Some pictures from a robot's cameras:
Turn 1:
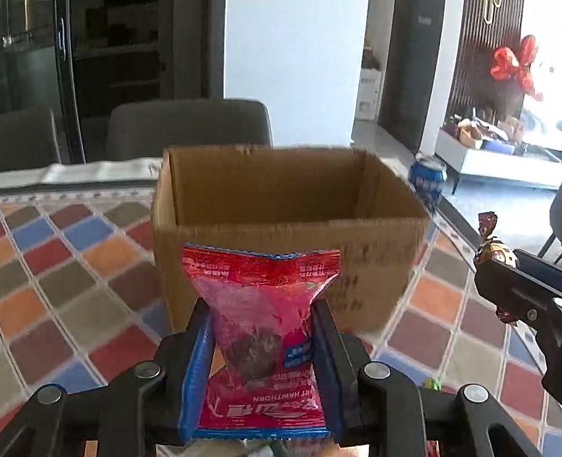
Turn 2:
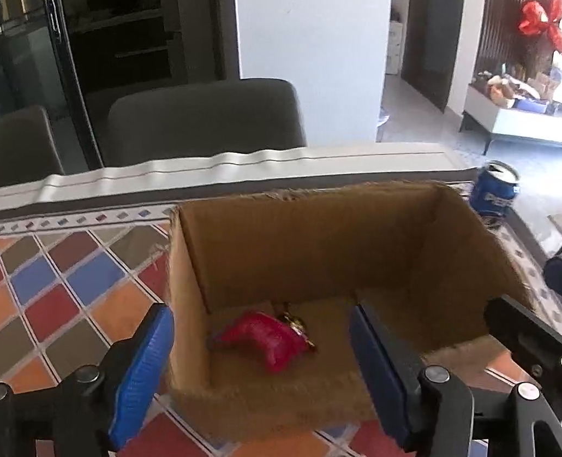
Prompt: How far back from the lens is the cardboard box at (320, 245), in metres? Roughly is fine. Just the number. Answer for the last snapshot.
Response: 0.29

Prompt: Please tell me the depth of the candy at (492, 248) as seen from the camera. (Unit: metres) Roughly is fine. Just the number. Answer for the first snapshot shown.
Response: 0.14

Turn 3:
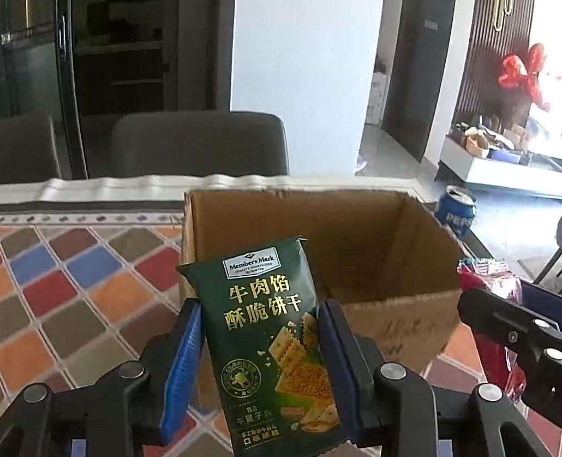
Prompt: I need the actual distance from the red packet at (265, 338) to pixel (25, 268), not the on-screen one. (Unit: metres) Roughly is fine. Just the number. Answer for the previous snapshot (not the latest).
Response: 0.37

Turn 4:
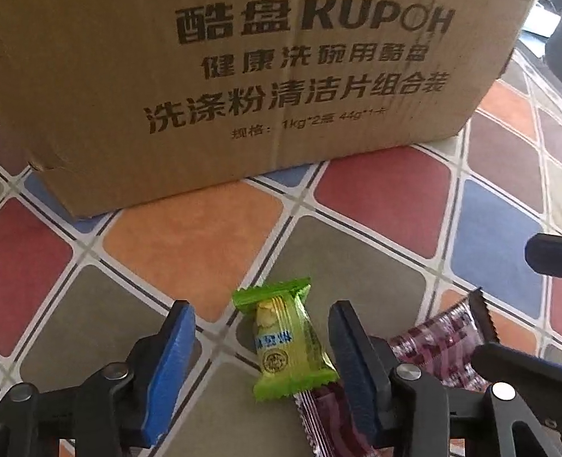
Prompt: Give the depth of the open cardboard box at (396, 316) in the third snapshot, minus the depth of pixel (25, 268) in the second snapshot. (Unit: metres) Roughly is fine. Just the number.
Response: -0.16

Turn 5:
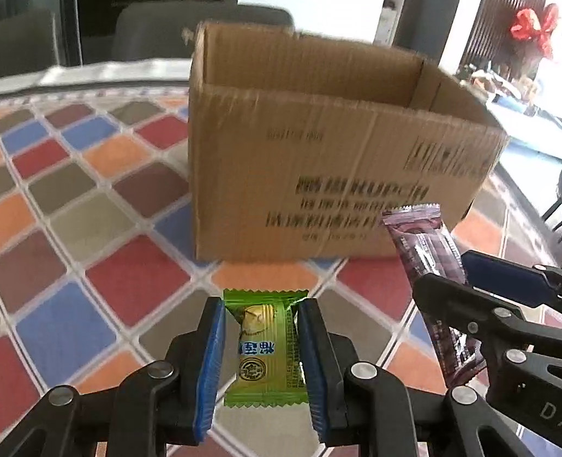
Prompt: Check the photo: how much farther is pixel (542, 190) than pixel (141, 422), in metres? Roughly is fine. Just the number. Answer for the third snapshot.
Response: 2.25

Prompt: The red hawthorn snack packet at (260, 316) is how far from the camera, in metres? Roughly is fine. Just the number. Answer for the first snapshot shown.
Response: 0.11

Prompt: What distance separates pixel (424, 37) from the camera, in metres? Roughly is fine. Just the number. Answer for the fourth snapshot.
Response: 0.11

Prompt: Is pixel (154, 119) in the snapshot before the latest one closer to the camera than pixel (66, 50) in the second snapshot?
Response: Yes

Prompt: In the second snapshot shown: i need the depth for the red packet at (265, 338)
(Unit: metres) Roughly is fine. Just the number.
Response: 0.29

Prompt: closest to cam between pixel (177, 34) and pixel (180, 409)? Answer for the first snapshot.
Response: pixel (180, 409)

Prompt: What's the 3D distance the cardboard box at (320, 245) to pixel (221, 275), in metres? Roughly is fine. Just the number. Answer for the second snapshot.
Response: 0.09

